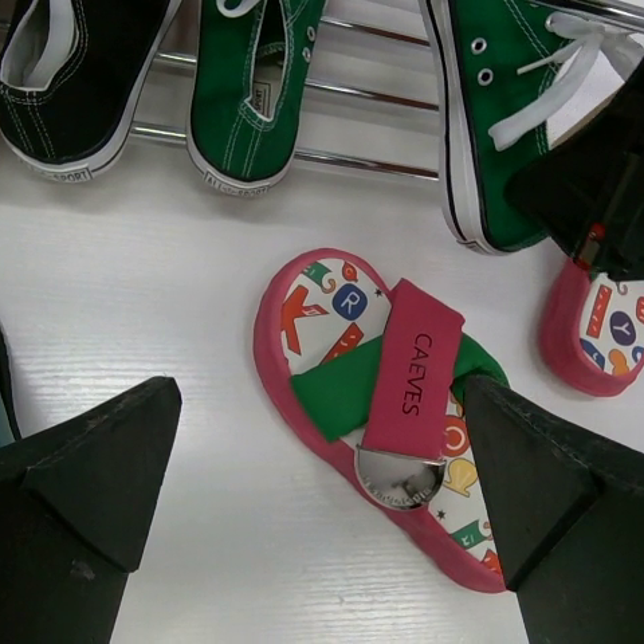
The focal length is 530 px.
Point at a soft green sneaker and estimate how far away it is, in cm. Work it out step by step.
Location: (254, 52)
Endpoints: (195, 88), (301, 100)
Size in pixels = sqrt((301 - 195)^2 + (100 - 88)^2) = 107 px
Real size: about 6.2 cm
Depth = focal length * real size / size in pixels = 530 * 6.2 / 107 = 30.7 cm
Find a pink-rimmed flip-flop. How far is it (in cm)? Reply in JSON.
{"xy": [600, 325], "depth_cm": 38.3}
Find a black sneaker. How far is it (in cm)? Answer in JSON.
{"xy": [75, 57], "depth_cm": 25.3}
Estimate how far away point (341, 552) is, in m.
0.335
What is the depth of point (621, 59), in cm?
26.0
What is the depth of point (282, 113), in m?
0.299
